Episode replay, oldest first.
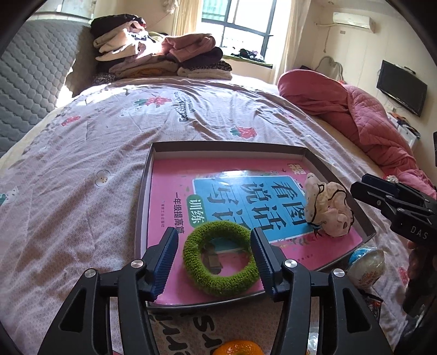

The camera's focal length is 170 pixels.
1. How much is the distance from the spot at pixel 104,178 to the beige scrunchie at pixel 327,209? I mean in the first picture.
about 294 mm
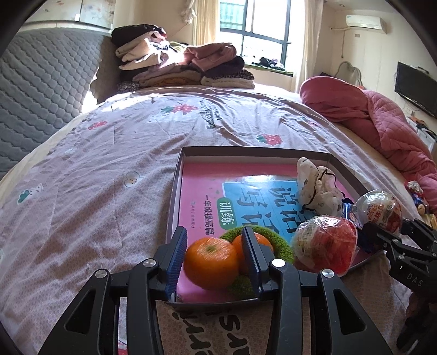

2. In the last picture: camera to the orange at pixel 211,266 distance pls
about 96 mm
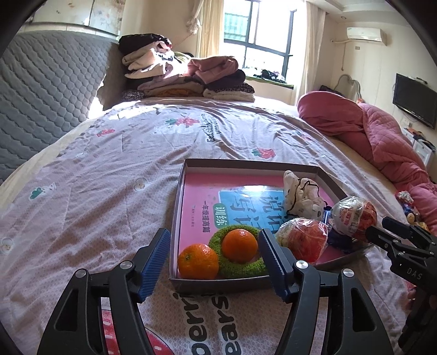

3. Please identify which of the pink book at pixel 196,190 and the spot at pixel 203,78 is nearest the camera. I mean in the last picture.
the pink book at pixel 196,190
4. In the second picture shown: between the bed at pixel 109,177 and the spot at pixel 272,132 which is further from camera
the spot at pixel 272,132
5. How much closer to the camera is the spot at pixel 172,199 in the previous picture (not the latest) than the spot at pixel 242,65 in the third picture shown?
2517 mm
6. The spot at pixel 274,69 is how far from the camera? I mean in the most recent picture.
about 2742 mm
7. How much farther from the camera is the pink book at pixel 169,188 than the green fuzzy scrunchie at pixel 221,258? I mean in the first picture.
about 62 mm
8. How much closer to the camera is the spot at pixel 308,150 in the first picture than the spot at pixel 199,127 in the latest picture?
202 mm
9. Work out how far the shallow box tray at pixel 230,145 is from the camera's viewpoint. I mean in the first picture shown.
about 280 mm
